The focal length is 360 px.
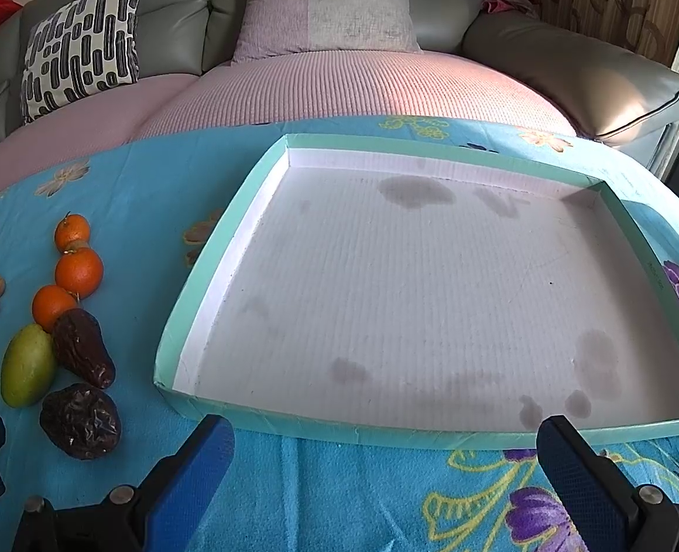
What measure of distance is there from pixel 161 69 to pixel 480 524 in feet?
3.59

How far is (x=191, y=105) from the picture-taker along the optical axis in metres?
0.48

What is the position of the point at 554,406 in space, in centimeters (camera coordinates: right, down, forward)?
(10.7, 6.4, 14.7)

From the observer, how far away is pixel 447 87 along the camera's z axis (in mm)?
488

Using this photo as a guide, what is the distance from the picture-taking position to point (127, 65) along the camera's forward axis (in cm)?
66.7

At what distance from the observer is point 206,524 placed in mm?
116

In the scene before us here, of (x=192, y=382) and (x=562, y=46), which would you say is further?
(x=562, y=46)

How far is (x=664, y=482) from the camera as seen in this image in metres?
0.10

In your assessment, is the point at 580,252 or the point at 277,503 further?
the point at 580,252

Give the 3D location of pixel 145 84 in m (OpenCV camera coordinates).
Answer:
(-0.477, -0.467, 0.685)

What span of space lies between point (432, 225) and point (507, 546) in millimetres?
203

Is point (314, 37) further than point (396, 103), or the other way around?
point (314, 37)

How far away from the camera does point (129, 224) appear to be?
0.870 ft

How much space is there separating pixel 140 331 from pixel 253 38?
71.6cm

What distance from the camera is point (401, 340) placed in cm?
17.9

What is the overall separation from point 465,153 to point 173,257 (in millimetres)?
239

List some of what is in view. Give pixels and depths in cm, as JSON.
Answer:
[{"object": "tray", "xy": [174, 323], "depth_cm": 15.6}]

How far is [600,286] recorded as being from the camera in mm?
203
